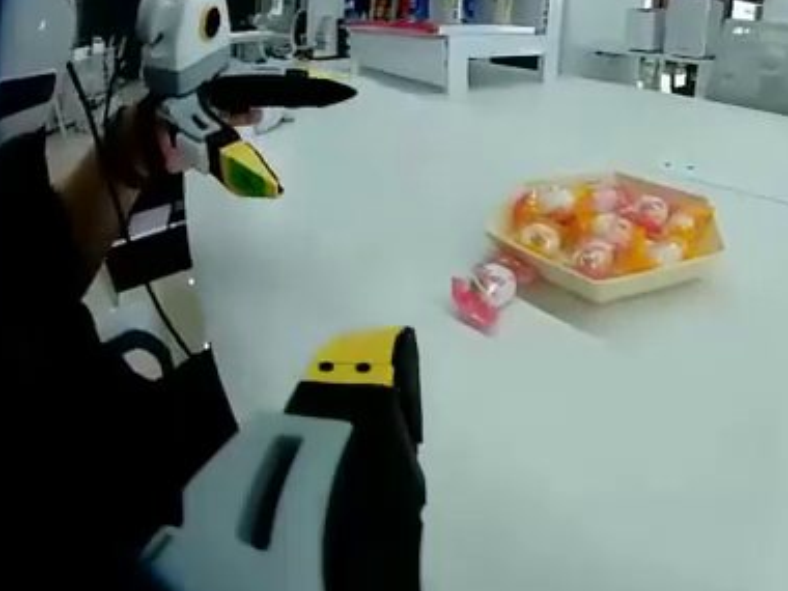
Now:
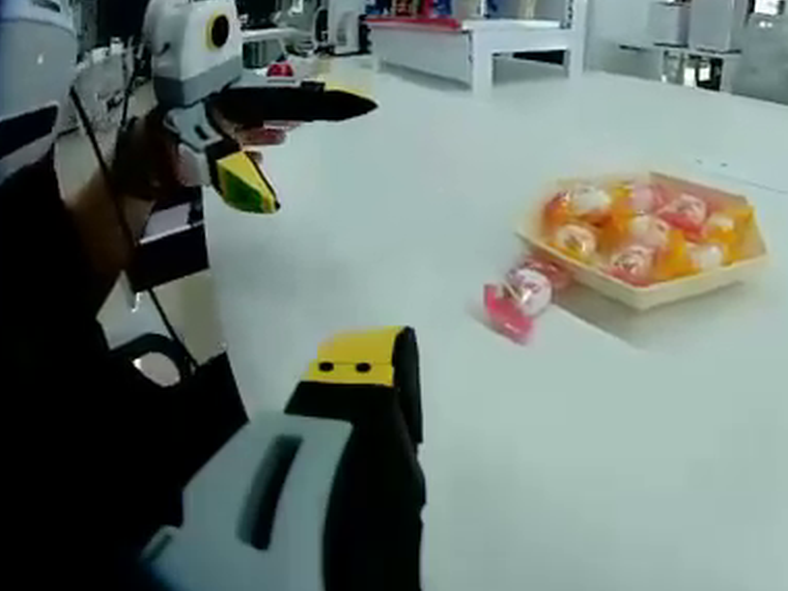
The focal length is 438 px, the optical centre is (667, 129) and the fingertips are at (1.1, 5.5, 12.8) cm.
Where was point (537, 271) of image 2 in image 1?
[503, 266]
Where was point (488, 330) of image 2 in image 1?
[456, 321]
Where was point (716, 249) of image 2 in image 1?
[675, 246]
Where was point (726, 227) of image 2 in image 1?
[686, 225]
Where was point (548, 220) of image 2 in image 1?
[515, 218]
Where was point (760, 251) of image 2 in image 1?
[717, 248]
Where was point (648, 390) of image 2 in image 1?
[606, 379]
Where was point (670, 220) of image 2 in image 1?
[633, 219]
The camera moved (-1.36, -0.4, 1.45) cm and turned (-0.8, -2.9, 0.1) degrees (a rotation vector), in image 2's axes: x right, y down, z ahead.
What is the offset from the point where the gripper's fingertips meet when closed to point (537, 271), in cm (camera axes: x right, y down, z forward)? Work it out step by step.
Match in image 1: (503, 266)
Lens distortion: too large to triangulate
Depth ≈ 29.3 cm
Right of the camera ≈ -9.3 cm
Down from the camera ≈ 10.2 cm
Offset = (right, down, depth) - fingertips = (-9.3, 10.2, 29.3) - (1.1, 5.5, 12.8) = (-10.4, 4.7, 16.5) cm
Between the fingers? no
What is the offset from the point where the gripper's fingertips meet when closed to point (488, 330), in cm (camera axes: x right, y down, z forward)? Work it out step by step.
Match in image 1: (456, 321)
Lens distortion: too large to triangulate
Depth ≈ 25.1 cm
Right of the camera ≈ -11.8 cm
Down from the camera ≈ 13.4 cm
Offset = (right, down, depth) - fingertips = (-11.8, 13.4, 25.1) - (1.1, 5.5, 12.8) = (-12.9, 7.9, 12.3) cm
Between the fingers? no
